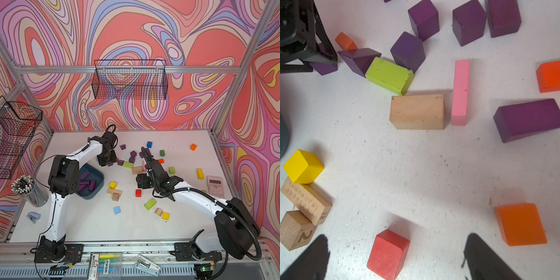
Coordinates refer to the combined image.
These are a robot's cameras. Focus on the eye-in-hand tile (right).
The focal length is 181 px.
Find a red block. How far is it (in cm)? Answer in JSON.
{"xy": [389, 256], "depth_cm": 17.5}
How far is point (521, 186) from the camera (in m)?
0.181
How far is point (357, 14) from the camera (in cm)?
30.7
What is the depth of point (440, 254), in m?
0.188
